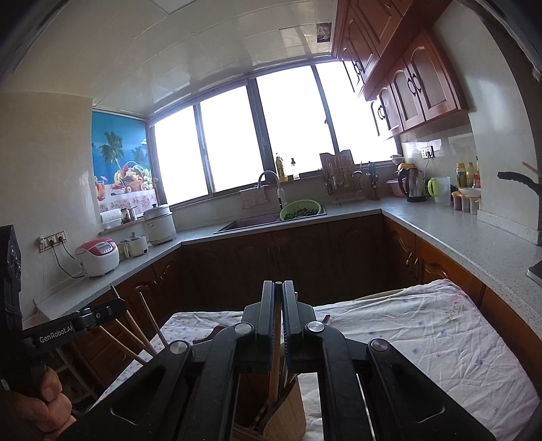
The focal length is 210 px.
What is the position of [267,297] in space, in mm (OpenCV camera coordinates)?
(-4, 33, 103)

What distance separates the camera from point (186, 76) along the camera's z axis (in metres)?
1.471

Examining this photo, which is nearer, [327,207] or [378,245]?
[378,245]

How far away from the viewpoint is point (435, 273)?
577 millimetres

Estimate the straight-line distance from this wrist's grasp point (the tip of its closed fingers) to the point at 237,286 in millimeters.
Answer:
1424

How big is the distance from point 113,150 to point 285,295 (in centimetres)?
228.7

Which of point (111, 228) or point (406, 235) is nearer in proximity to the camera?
point (406, 235)

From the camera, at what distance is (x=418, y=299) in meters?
0.378

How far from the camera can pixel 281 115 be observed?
6.004ft

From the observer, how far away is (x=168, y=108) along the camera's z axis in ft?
6.297

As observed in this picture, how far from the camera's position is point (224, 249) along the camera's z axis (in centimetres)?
141.9

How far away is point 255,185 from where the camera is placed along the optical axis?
6.510ft

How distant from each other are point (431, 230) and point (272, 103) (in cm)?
185.4

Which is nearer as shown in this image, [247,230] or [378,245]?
[378,245]

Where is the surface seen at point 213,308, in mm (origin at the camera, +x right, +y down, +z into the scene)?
(-512, 618, 1589)

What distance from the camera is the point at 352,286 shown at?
131.9 centimetres

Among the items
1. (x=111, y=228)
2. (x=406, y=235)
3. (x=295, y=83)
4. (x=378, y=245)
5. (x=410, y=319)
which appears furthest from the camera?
(x=295, y=83)

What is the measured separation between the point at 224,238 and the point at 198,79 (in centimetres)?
170.0

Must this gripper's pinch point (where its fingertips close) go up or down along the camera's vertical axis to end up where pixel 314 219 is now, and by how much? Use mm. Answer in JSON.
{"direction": "up", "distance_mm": 119}

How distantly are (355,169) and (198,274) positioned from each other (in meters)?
1.479

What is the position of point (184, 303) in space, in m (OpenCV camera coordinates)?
(-0.680, 0.529, 1.394)

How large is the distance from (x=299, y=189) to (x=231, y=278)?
92.0 centimetres

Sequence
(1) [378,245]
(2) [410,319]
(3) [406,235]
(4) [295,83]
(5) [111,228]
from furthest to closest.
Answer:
(4) [295,83]
(5) [111,228]
(1) [378,245]
(3) [406,235]
(2) [410,319]

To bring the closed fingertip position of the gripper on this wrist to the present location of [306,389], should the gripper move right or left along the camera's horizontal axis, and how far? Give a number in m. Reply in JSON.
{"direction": "right", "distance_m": 0.048}

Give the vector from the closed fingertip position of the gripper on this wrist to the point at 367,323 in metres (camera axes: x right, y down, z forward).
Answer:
(0.188, 0.150, 0.244)

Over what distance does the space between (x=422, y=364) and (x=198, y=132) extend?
244.9 cm

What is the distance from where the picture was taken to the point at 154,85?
140.0cm
